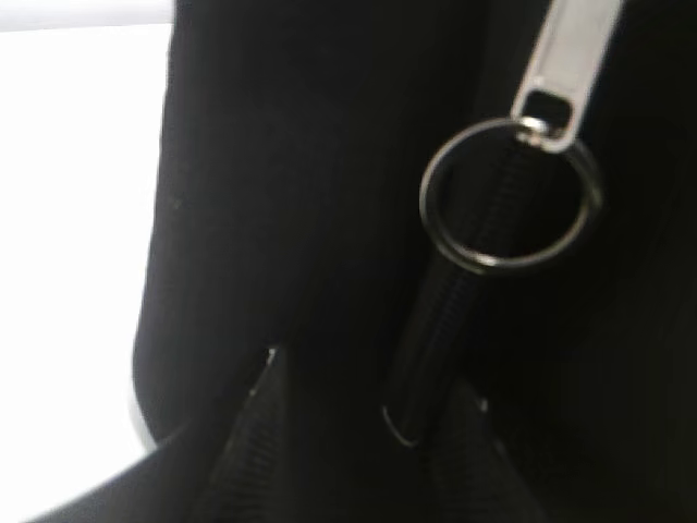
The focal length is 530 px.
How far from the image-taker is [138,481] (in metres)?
0.07

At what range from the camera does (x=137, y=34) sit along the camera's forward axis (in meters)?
0.37

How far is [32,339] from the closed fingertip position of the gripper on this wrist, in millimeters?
125

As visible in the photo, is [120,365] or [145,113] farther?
[145,113]

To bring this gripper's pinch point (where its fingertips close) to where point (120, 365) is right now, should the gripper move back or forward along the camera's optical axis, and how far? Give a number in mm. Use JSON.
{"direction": "forward", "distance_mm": 59}

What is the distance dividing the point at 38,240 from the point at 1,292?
2.9 centimetres

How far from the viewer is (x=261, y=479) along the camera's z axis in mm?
95

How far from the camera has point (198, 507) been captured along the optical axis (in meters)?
0.06

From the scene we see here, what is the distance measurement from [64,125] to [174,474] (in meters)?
0.26

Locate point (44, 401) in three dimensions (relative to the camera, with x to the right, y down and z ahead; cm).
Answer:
(-9.3, 4.8, 16.6)

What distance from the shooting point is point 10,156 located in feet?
0.83

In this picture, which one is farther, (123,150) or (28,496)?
(123,150)

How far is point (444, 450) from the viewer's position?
10.4 centimetres

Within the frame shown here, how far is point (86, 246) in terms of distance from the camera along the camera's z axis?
21.7 cm

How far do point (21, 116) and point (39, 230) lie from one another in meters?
0.09

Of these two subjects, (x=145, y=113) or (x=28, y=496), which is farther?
(x=145, y=113)

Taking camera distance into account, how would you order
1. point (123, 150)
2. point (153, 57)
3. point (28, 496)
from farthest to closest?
point (153, 57) → point (123, 150) → point (28, 496)

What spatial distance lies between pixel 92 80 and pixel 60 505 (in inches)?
9.81

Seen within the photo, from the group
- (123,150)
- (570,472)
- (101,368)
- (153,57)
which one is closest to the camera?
(570,472)

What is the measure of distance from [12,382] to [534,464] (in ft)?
0.53

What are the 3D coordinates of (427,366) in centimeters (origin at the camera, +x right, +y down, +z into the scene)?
(1.5, 2.4, 10.5)

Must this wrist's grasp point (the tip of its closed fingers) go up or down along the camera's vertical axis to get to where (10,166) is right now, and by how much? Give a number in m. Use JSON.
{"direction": "up", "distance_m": 0.071}

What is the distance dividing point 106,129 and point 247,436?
0.24 m

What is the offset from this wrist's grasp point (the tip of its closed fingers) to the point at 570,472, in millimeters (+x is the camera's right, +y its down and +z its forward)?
(27, -5, -47)

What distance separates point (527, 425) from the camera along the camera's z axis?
86 millimetres

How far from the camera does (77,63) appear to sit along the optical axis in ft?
1.08

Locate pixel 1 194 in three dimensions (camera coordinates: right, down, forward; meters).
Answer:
(-0.149, -0.021, 0.233)
